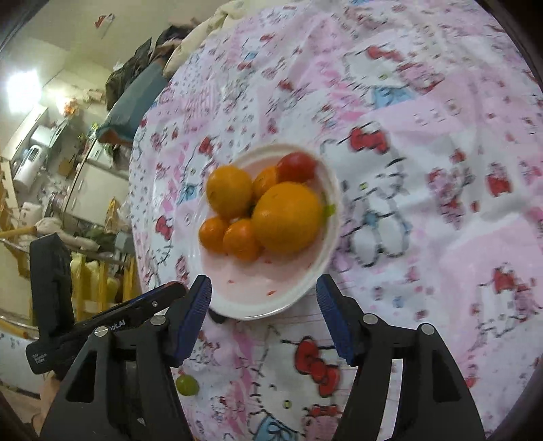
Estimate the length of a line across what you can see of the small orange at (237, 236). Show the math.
Actual size ≈ 4.1 cm
Edges: (232, 223), (248, 261)
Size in pixels = √((248 − 232)² + (261 − 223)²) = 41 px
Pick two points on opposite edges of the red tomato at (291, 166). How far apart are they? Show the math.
Actual size ≈ 3.6 cm
Edges: (276, 166), (315, 167)
Size in pixels = √((315 − 276)² + (167 − 166)²) = 39 px
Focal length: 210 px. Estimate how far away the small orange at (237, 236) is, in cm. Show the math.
Depth = focal length × actual size / size in pixels = 210 × 4.1 / 41 = 21.0 cm
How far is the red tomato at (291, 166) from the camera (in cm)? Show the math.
Depth = focal length × actual size / size in pixels = 210 × 3.6 / 39 = 19.4 cm
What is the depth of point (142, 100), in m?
0.47
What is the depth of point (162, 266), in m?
0.30
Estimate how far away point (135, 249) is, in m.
0.43
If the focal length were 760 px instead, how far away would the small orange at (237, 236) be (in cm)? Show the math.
Depth = focal length × actual size / size in pixels = 760 × 4.1 / 41 = 76.0 cm
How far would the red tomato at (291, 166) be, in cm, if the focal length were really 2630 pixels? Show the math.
Depth = focal length × actual size / size in pixels = 2630 × 3.6 / 39 = 242.8 cm
